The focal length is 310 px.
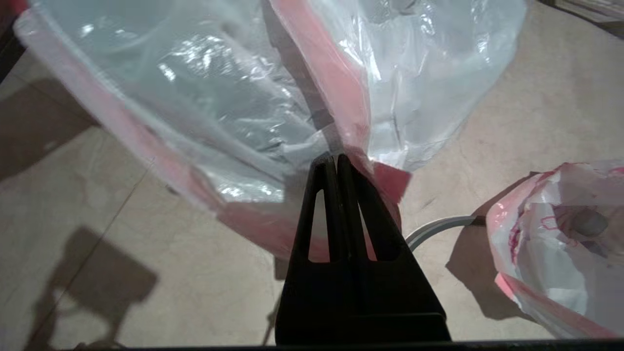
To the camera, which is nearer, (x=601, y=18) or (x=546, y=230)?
(x=546, y=230)

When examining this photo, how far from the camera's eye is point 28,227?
0.47 m

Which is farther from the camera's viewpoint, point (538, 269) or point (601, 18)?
point (601, 18)

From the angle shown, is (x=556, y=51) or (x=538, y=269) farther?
(x=556, y=51)

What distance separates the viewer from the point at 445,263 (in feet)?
1.37

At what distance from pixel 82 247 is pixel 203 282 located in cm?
19.3

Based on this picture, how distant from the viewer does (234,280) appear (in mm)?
436

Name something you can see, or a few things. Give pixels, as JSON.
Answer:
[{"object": "grey hoop", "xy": [434, 227]}]

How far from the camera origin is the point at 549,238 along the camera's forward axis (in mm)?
345

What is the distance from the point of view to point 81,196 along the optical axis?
0.47 m

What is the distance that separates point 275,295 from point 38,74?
0.52m

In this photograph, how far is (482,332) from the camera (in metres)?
0.40

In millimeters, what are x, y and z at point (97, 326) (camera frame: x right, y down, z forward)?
(-303, 211, 438)

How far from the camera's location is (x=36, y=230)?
1.537ft

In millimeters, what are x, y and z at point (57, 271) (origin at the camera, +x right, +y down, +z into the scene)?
(-373, 138, 456)

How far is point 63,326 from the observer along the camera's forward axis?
0.44 meters

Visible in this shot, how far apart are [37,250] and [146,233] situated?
169mm

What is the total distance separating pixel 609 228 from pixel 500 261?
14.7 cm
